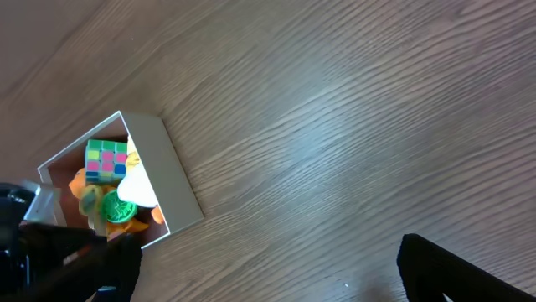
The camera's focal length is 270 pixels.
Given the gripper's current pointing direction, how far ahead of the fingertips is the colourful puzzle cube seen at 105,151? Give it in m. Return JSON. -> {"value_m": 0.316}
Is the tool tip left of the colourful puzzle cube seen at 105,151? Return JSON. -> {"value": false}
